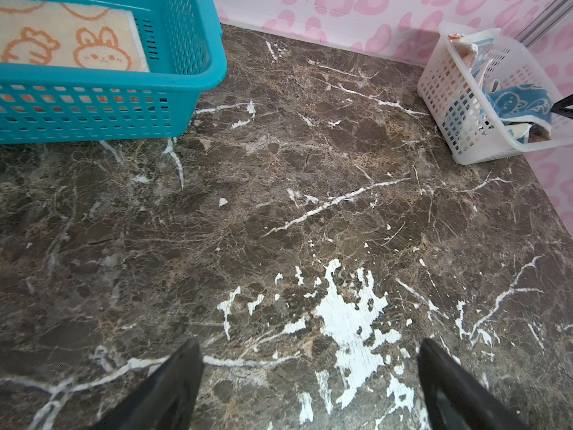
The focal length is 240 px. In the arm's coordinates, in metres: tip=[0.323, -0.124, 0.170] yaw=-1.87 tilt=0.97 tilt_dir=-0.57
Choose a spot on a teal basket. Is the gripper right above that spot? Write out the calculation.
Teal basket: at (34, 103)
Spot straight below the gripper: (242, 346)
Gap right in the image ≈ -0.176 m
Gap up in the image ≈ 0.152 m
Image right, in the arm's axes = (cos(yaw), sin(yaw)) = (cos(-1.87), sin(-1.87)) = (-0.295, -0.956)
Image up, in the arm's axes = (-sin(yaw), cos(yaw)) = (0.956, -0.295)
Move = gap right × image right + gap up × image up = -0.176 × (-0.295, -0.956) + 0.152 × (0.956, -0.295) = (0.197, 0.123) m
New position = tip + move = (0.323, -0.124) + (0.197, 0.123) = (0.520, -0.001) m
Length of the move = √(0.197² + 0.123²) = 0.232 m
Lined up (within 0.02 m)? 0.232 ≥ 0.02, so no
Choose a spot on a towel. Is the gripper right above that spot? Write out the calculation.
Towel: at (24, 32)
Spot straight below the gripper: (242, 346)
Gap right in the image ≈ -0.244 m
Gap up in the image ≈ 0.265 m
Image right, in the arm's axes = (cos(yaw), sin(yaw)) = (cos(-1.87), sin(-1.87)) = (-0.295, -0.956)
Image up, in the arm's axes = (-sin(yaw), cos(yaw)) = (0.956, -0.295)
Move = gap right × image right + gap up × image up = -0.244 × (-0.295, -0.956) + 0.265 × (0.956, -0.295) = (0.325, 0.155) m
New position = tip + move = (0.323, -0.124) + (0.325, 0.155) = (0.648, 0.031) m
Length of the move = √(0.325² + 0.155²) = 0.360 m
Lined up (within 0.02 m)? 0.360 ≥ 0.02, so no
